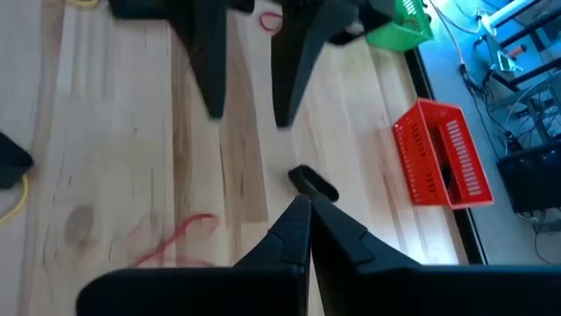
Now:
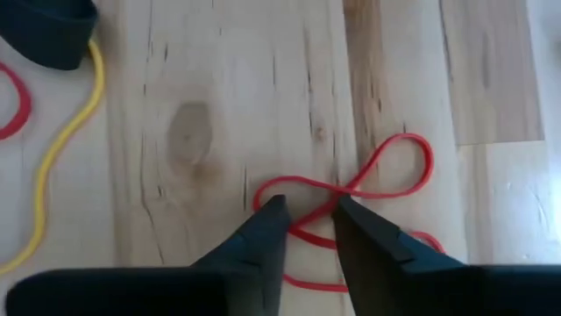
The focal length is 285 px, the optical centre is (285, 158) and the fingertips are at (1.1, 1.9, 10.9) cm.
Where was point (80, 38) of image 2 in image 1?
[16, 174]
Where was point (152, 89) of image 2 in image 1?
[59, 199]
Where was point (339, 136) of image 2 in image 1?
[165, 220]
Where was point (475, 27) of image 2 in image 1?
[237, 169]
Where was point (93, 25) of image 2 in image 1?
[28, 169]
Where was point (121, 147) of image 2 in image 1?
[34, 230]
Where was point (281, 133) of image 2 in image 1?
[134, 221]
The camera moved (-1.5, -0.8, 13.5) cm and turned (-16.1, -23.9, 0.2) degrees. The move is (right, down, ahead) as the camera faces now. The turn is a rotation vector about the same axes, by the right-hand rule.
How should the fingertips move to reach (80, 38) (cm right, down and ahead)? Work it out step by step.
Match in image 1: (16, 174)
Lens distortion: small
With the camera's turn undone = (16, 174) rotated by (16.1, 23.9, -0.2) degrees = (182, 98)
Disparity in x = 182 − 80 = 102 px
Pixels from centre = 182 − 285 = -103 px
Depth = (focal length × move right − pixels from centre × move ahead) ÷ disparity = (285 × (-1.5) − (-103) × 13.5) ÷ 102 = (-427.5 − (-1390.5)) ÷ 102 = 963 ÷ 102 = 9.4 cm
Right of the camera = (x − centre x) × depth ÷ focal length = (80 − 285) × 9.4 ÷ 285 = -6.8 cm
Down from the camera = (y − centre y) × depth ÷ focal length = (38 − 158) × 9.4 ÷ 285 = -4.0 cm
Offset = (right, down, depth) − fingertips = (-6.8, -4.0, 9.4) − (1.1, 1.9, 10.9) = (-7.9, -5.9, -1.5) cm
If I closed now, would that point be between the fingertips? no
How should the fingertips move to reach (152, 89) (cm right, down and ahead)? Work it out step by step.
Match in image 1: (59, 199)
Lens distortion: too large to triangulate
Depth by eye ≈ 10.1 cm
Right of the camera = (x − centre x) × depth ÷ focal length = (152 − 285) × 10.1 ÷ 285 = -4.7 cm
Down from the camera = (y − centre y) × depth ÷ focal length = (89 − 158) × 10.1 ÷ 285 = -2.4 cm
Offset = (right, down, depth) − fingertips = (-4.7, -2.4, 10.1) − (1.1, 1.9, 10.9) = (-5.8, -4.3, -0.8) cm
If I closed now, would that point be between the fingertips? no
